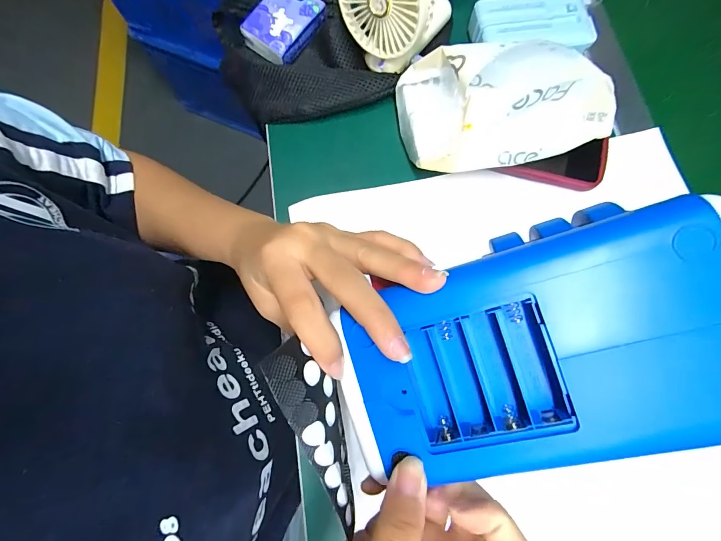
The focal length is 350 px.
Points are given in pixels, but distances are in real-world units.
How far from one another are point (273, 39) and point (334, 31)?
6.5cm

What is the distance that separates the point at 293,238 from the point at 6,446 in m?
0.151

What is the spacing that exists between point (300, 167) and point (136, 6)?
81.4cm

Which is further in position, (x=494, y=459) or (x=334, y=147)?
(x=334, y=147)

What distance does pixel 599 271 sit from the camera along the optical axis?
0.465ft

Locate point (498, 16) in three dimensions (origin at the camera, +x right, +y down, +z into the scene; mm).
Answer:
(145, -266, 367)

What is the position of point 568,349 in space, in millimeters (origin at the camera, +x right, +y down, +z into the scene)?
(87, 33, 146)

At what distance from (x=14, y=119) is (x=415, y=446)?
1.076 feet

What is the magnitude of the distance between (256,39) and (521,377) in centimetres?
38.8

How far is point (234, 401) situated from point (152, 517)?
0.103 metres

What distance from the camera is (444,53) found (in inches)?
12.04

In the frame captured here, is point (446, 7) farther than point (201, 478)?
Yes

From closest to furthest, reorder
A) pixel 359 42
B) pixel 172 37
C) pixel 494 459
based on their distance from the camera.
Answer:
1. pixel 494 459
2. pixel 359 42
3. pixel 172 37

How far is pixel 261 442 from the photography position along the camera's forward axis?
0.873ft

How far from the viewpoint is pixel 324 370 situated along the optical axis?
16.8cm

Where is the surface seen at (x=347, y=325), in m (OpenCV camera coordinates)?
(-0.007, 0.027, 0.174)

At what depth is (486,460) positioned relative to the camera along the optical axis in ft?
0.517

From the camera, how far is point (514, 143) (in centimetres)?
30.0

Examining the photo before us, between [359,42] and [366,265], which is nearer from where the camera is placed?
[366,265]

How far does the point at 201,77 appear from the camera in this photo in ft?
3.196

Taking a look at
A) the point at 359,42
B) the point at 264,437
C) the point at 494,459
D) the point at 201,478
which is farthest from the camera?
the point at 359,42

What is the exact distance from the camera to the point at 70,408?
17.0 cm

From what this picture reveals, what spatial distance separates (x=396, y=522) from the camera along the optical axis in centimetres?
14.5
